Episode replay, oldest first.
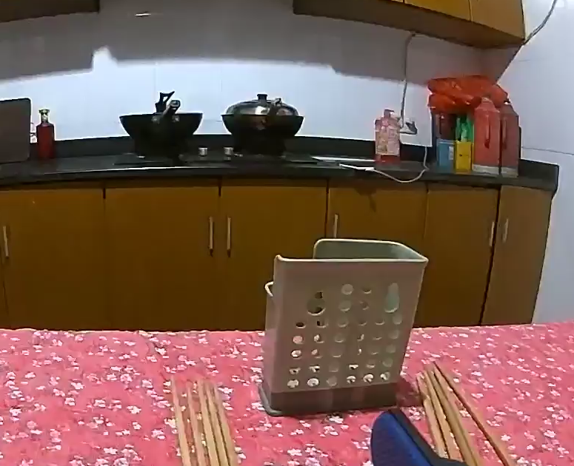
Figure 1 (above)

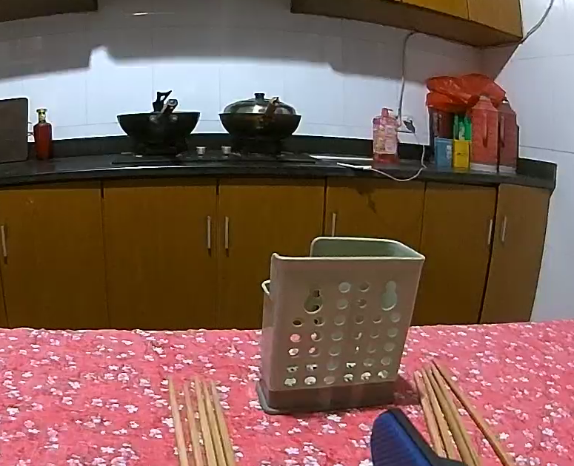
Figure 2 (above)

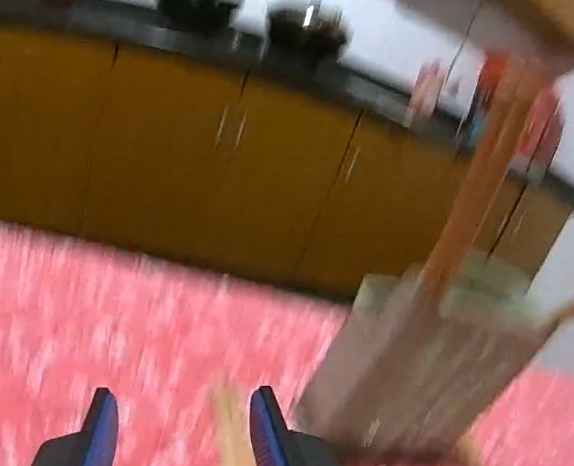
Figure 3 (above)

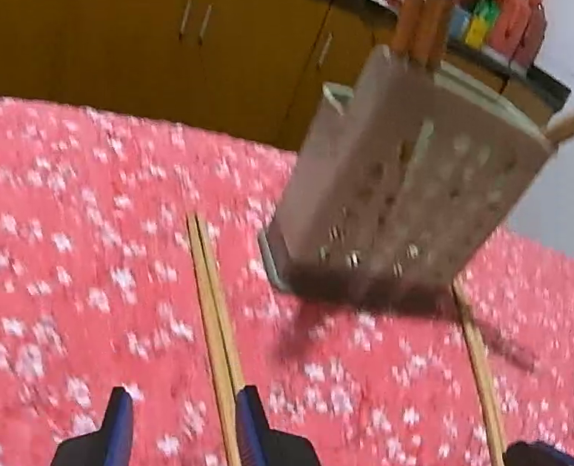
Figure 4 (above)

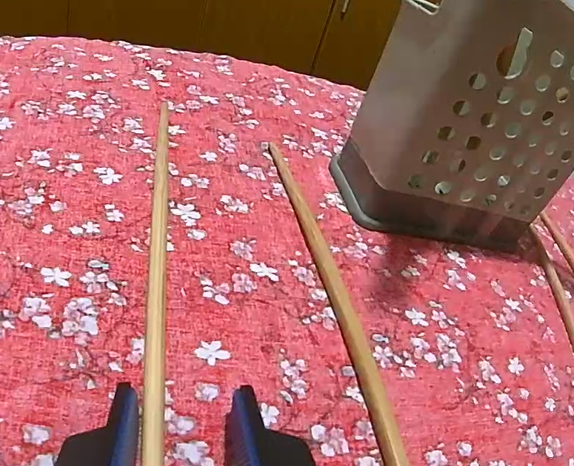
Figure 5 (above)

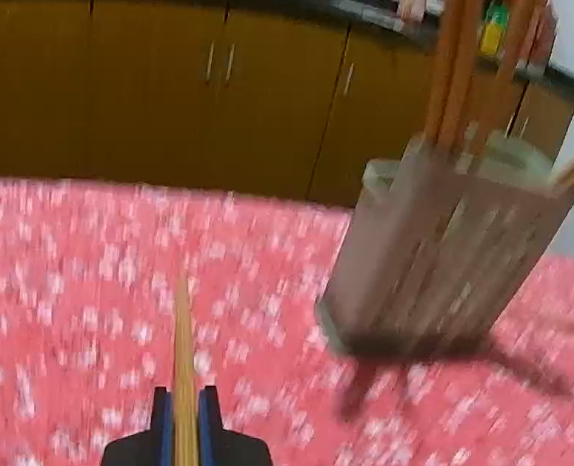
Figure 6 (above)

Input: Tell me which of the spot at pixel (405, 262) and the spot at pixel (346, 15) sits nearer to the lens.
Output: The spot at pixel (405, 262)
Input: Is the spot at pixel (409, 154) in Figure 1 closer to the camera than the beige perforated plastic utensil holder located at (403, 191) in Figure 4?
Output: No
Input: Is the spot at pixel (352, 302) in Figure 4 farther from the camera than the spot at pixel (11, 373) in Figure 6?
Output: Yes
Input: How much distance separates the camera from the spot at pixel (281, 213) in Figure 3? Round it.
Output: 1.5 m
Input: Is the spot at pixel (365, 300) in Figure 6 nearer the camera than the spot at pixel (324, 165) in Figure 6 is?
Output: Yes
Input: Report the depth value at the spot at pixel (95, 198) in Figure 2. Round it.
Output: 1.4 m
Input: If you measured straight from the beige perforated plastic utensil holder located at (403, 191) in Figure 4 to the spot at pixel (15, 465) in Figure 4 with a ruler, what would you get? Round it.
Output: 0.2 m
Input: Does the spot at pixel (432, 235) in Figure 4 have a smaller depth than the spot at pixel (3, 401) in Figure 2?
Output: Yes
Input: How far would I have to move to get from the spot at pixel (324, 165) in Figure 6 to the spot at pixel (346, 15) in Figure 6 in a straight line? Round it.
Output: 0.5 m
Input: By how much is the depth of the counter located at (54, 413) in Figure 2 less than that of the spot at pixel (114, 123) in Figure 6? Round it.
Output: 1.0 m
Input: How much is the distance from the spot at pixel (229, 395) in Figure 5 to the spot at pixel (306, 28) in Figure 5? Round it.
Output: 1.4 m
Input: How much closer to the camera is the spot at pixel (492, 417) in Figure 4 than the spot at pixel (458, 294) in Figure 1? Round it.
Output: 1.6 m
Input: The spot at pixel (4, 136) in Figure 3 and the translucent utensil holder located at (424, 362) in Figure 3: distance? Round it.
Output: 1.4 m
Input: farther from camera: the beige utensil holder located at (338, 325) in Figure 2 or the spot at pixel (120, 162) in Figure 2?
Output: The spot at pixel (120, 162) in Figure 2
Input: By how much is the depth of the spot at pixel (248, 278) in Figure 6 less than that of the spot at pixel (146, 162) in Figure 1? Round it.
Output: 1.2 m
